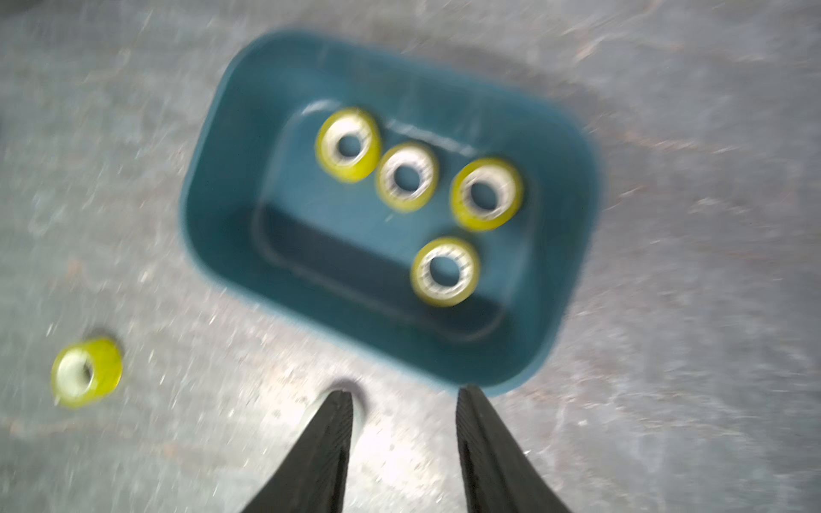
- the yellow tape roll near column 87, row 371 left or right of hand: left
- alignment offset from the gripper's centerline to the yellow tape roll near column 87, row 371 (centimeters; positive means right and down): [-29, 12]
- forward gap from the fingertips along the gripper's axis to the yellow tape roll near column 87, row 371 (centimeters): 12
